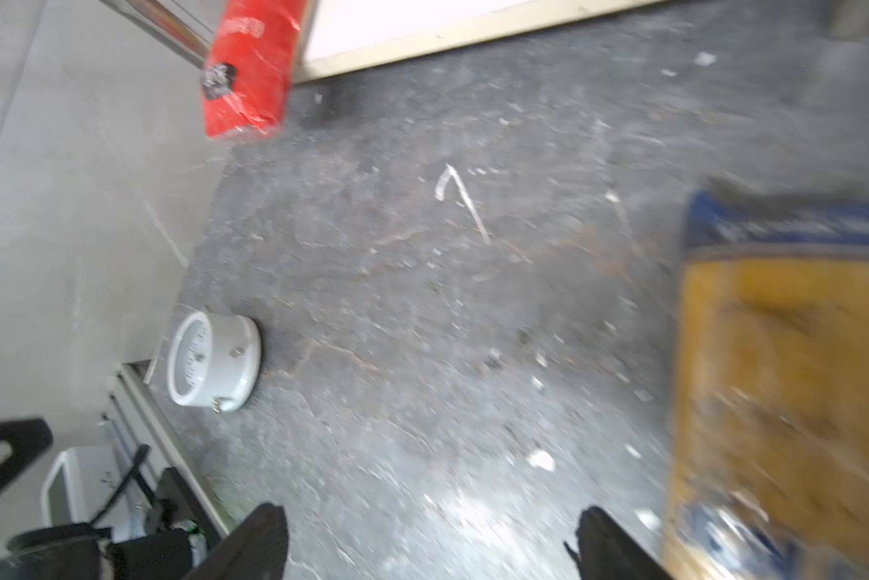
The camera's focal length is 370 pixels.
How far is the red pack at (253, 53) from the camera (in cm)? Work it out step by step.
True size ≈ 6.2 cm
Edge pixels: (212, 45), (292, 62)
Size in pixels = √((292 - 212)² + (62 - 45)²) = 82 px
Distance = focal length · true size / size in pixels = 370 · 6.2 / 82 = 28.0 cm
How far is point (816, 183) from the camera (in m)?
0.164
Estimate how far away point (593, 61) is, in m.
0.230
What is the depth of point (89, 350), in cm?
50.8
